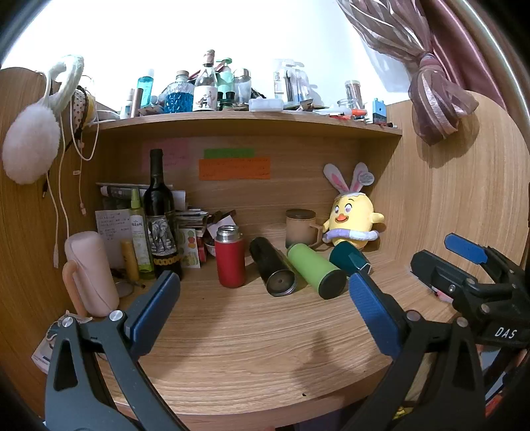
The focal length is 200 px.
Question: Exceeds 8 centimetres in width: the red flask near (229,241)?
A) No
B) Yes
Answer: A) No

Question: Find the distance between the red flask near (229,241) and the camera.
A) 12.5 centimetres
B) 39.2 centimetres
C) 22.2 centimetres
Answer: B) 39.2 centimetres

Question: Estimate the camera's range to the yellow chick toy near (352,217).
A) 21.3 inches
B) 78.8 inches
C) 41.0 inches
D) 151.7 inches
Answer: A) 21.3 inches

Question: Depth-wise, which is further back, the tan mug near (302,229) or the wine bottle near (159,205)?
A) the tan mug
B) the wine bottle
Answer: A) the tan mug

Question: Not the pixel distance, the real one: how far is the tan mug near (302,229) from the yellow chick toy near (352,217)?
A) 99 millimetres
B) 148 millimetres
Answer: B) 148 millimetres

